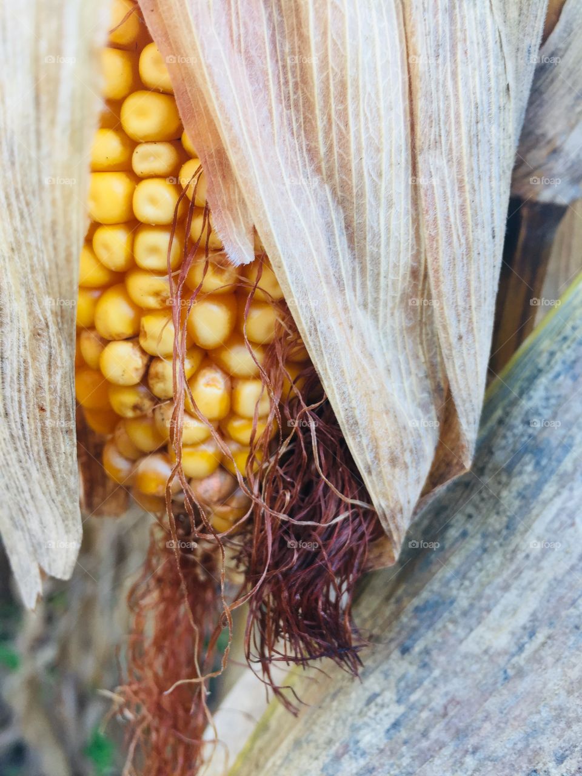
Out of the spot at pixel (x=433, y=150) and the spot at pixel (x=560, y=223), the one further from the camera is the spot at pixel (x=560, y=223).
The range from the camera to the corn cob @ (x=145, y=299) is 0.14 metres.
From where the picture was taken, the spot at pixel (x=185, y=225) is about 0.13 metres away.
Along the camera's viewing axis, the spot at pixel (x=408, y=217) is 0.13 metres out.
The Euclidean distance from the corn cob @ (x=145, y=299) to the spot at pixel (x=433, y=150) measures 0.05 metres.
